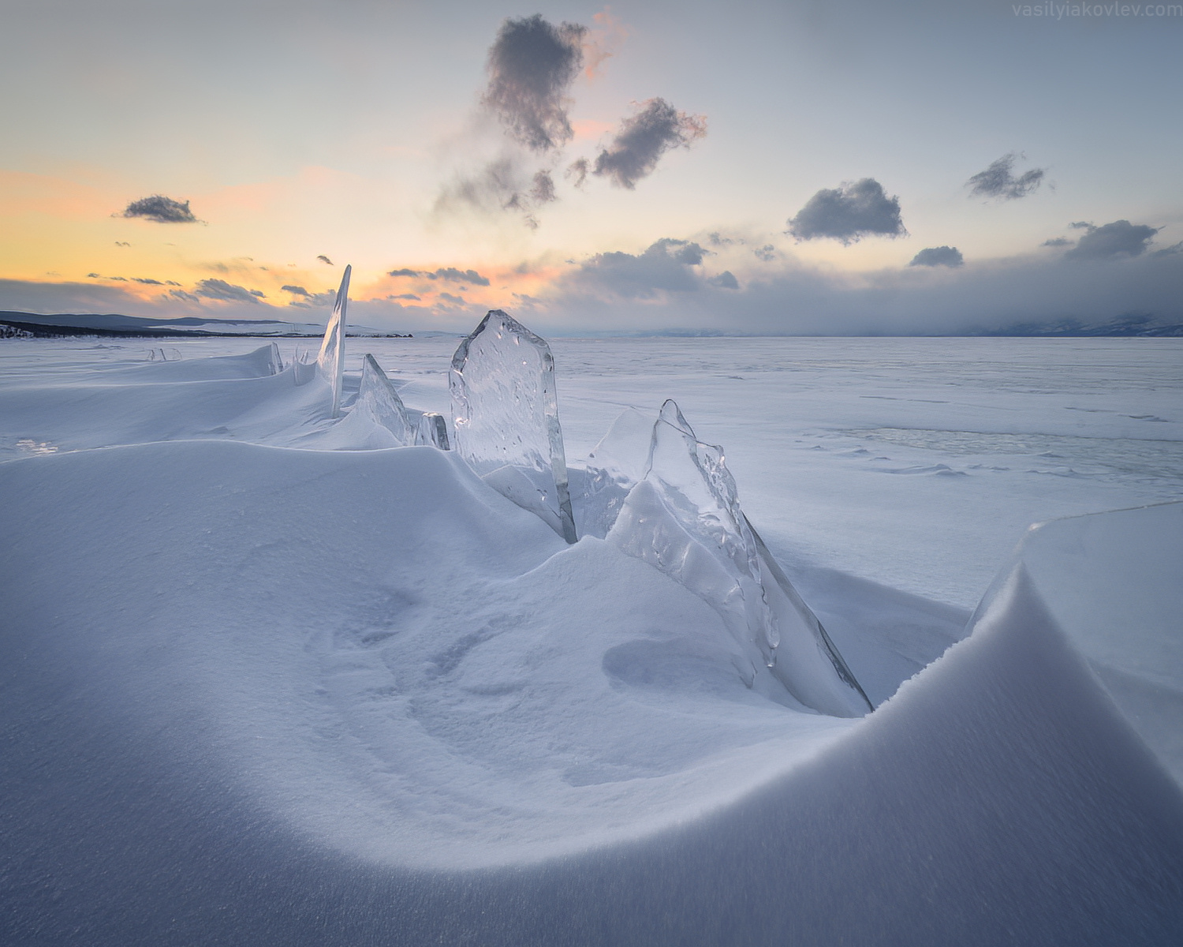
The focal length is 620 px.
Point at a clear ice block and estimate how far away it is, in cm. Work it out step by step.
Location: (511, 416)
Edge pixels: (483, 319), (568, 541)
Size in the image = sqrt((568 - 483)**2 + (541 - 319)**2) = 238 px
Real size ~ 71.5 cm
Depth = focal length * real size / size in the image = 620 * 71.5 / 238 = 186.3 cm
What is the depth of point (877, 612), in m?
1.551
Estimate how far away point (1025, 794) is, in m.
0.730
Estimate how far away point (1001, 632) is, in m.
0.831
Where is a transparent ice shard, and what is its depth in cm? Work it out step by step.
Location: (723, 558)
Edge pixels: (621, 432), (848, 714)
Size in the image = sqrt((848 - 621)**2 + (714 - 432)**2) = 362 px
Real size ~ 78.7 cm
Depth = focal length * real size / size in the image = 620 * 78.7 / 362 = 134.8 cm
